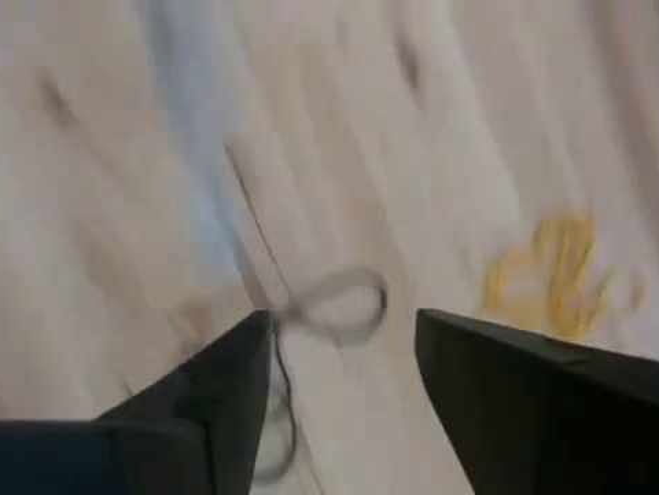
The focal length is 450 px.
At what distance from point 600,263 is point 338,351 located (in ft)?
0.63

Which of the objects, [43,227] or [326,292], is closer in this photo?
[43,227]

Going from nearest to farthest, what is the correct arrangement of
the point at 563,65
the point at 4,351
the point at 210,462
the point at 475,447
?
the point at 210,462 < the point at 475,447 < the point at 4,351 < the point at 563,65

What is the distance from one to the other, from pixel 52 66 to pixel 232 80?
0.273 ft

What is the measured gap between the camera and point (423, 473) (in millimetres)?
252

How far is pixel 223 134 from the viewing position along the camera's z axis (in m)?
0.22

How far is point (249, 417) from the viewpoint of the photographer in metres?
0.08

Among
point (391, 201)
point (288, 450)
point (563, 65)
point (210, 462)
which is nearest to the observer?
point (210, 462)

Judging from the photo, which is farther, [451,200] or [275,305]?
[451,200]

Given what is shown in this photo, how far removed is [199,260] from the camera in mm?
215

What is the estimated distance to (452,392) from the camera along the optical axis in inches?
3.60

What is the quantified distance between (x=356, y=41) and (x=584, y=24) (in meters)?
0.17

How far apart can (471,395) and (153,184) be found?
0.18m

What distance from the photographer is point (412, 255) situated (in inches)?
10.08

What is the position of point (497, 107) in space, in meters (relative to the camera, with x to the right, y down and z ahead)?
(0.104, -0.086, 0.282)

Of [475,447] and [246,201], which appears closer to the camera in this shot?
[475,447]

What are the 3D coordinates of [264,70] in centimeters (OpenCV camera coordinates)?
(-3.4, -9.2, 23.1)

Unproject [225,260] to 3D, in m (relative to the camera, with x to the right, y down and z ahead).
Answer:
(-0.052, 0.007, 0.220)

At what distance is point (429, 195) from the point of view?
10.30 inches

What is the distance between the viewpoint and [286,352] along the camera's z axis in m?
0.23

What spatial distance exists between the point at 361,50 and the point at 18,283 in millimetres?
211

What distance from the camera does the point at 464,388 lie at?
87 mm

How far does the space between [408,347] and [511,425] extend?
18.1cm
